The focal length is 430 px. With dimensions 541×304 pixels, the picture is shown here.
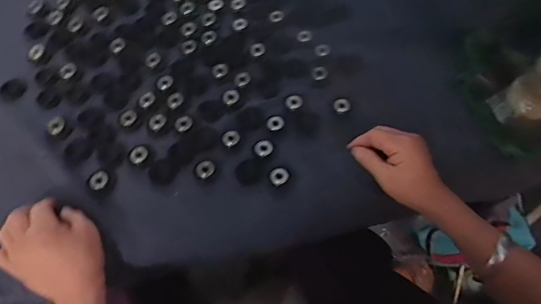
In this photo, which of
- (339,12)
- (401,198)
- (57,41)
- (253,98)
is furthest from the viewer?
(339,12)

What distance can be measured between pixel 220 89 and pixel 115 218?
0.224 metres

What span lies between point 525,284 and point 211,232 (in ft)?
1.116

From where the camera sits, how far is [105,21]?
2.202ft

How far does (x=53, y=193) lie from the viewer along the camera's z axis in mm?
518

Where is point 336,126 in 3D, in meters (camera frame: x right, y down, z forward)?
(0.086, -0.032, 0.558)

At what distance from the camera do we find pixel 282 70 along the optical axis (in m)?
0.623

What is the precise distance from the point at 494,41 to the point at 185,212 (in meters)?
0.488

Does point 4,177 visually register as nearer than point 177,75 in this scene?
Yes

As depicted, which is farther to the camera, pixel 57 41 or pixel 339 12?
pixel 339 12

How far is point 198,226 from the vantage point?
0.511 meters

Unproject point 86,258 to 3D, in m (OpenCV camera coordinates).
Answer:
(-0.189, 0.110, 0.446)

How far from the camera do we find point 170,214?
1.681ft

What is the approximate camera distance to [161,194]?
0.524m

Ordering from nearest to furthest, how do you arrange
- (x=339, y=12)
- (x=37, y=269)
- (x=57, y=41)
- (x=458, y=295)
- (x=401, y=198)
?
(x=37, y=269), (x=401, y=198), (x=57, y=41), (x=339, y=12), (x=458, y=295)

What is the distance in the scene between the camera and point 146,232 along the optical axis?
500 mm

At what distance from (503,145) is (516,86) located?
0.283 ft

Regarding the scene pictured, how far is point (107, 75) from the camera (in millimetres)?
626

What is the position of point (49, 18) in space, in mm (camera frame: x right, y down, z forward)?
(-342, -206, 670)

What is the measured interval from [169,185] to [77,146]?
136 mm

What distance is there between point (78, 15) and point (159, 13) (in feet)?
0.406

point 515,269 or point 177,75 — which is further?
point 177,75

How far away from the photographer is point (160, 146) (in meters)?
0.555
